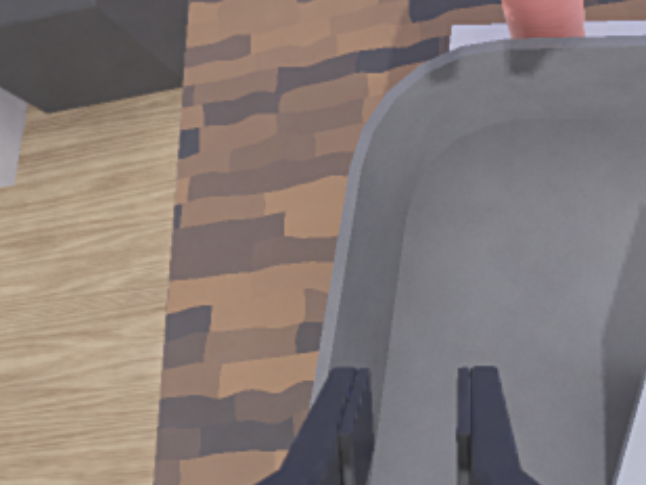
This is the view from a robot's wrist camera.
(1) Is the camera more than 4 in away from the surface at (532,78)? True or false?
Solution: true
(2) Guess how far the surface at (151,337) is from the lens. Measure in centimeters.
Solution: 120.3
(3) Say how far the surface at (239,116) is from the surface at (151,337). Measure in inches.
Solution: 36.6
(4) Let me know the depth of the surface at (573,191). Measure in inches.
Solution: 9.9
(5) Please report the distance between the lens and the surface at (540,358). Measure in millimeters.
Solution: 239
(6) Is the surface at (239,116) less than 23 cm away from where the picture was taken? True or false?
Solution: false
